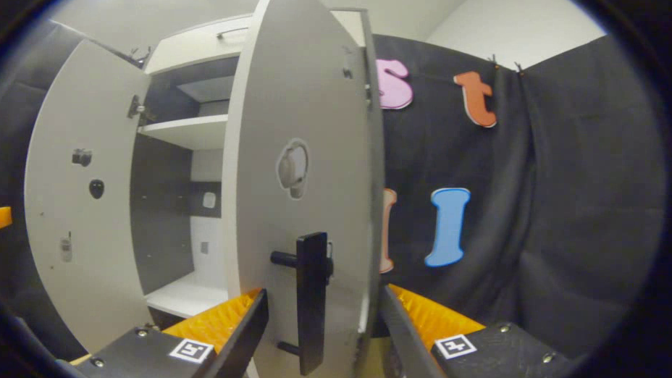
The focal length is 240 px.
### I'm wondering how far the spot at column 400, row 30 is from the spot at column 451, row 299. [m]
1.902m

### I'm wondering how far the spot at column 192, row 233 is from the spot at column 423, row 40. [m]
2.030m

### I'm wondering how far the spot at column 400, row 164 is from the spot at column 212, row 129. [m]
0.518m

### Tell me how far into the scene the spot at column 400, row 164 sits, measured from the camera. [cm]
67.3cm

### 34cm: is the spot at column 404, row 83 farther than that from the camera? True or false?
True

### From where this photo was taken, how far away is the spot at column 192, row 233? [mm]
577mm

